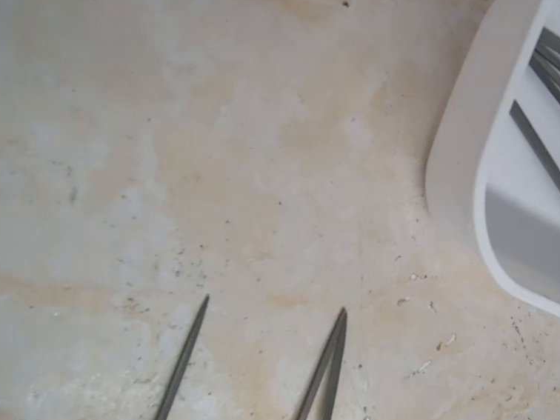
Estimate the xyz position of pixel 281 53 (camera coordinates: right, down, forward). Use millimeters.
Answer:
(3, -66, 225)

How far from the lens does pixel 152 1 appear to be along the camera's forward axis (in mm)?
209

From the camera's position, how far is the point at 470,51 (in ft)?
0.789

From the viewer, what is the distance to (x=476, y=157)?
7.60 inches

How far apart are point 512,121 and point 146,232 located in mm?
198

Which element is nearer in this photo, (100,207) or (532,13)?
(532,13)

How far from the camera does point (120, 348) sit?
0.762 ft

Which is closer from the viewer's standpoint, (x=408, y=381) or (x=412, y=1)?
(x=412, y=1)

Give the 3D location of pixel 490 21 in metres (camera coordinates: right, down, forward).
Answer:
(0.106, -0.089, 0.230)

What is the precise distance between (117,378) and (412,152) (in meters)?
0.168

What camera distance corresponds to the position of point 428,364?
279 mm

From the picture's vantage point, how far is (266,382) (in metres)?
0.254

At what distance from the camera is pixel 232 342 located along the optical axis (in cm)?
24.5

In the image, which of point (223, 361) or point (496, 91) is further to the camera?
point (223, 361)

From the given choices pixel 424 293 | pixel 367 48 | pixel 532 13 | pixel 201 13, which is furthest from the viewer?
pixel 424 293

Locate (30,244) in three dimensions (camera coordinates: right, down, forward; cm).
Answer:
(-9.3, 1.2, 21.6)

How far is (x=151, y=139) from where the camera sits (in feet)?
0.719

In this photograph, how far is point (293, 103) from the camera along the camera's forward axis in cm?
23.1

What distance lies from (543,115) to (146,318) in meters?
0.233

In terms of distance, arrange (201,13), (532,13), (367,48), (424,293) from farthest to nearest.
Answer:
(424,293), (367,48), (201,13), (532,13)

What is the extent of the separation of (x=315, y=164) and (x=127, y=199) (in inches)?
3.23

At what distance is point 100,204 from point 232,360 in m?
0.089

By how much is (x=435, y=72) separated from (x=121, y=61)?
147 mm
